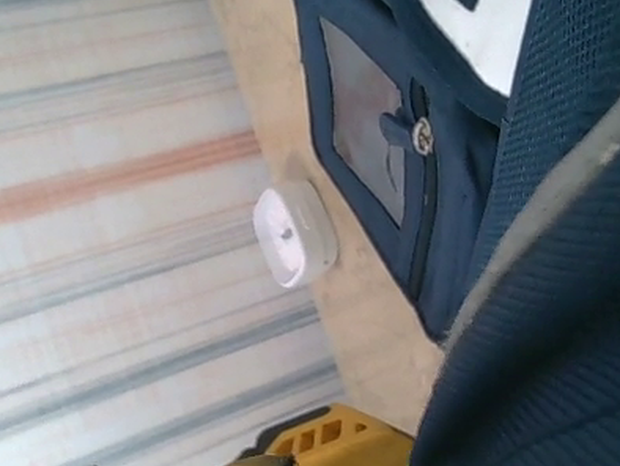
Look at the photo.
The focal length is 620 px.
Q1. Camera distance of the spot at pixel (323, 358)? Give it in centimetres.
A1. From the lens, the spot at pixel (323, 358) is about 76.9 centimetres away.

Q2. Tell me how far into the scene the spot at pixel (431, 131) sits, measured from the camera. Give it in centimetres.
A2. The spot at pixel (431, 131) sits 21.7 centimetres from the camera.

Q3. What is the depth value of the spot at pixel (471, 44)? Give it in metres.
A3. Looking through the camera, the spot at pixel (471, 44) is about 0.179 metres away.

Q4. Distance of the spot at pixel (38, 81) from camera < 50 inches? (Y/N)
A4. Y

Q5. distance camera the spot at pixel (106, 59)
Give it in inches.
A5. The spot at pixel (106, 59) has a depth from the camera of 29.4 inches.

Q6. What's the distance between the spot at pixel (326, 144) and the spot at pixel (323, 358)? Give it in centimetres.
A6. distance from the spot at pixel (326, 144) to the spot at pixel (323, 358) is roughly 47.0 centimetres

